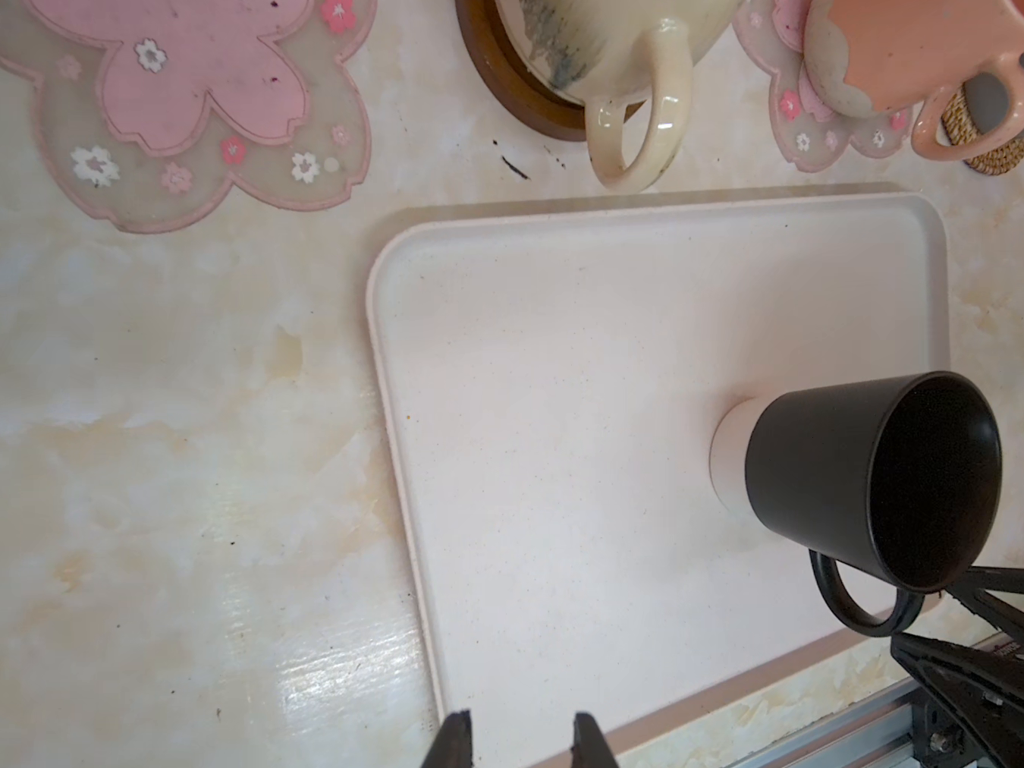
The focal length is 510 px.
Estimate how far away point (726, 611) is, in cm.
31.2
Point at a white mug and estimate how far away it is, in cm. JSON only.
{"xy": [609, 51], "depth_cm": 18.8}
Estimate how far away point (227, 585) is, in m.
0.220
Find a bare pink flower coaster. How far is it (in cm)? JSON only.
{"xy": [194, 99], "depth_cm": 20.2}
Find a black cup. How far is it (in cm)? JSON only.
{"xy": [831, 450], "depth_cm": 21.9}
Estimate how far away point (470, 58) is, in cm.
23.8
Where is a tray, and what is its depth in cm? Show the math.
Pixel: (573, 339)
Opposite edges: (650, 208), (691, 719)
Apparent size = sqrt((691 - 650)**2 + (719 - 208)**2) = 513 px
Real size ~ 27.4 cm
Depth = focal length * real size / apparent size = 510 * 27.4 / 513 = 27.2 cm
